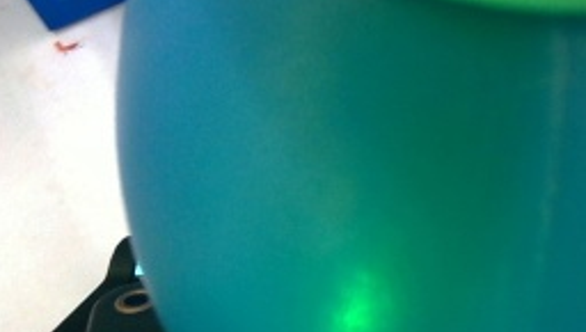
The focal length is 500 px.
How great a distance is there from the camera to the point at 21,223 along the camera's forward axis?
20.8 cm

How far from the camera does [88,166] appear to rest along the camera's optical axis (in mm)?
218

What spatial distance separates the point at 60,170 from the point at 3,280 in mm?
48

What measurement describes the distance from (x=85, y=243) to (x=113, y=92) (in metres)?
0.072

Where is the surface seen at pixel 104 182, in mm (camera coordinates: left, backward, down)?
(78, -214, 7)

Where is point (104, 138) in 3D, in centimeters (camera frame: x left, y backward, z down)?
(8.2, -22.3, -1.2)

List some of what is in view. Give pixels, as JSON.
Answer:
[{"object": "bottle", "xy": [463, 191]}]

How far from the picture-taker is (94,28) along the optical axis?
9.90 inches

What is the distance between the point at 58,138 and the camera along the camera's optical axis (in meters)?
0.225

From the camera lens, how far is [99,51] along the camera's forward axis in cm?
24.5

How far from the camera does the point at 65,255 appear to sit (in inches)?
7.88

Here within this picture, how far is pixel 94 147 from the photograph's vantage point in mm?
221

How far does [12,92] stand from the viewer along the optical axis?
23.7 cm

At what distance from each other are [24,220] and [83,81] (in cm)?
6.9
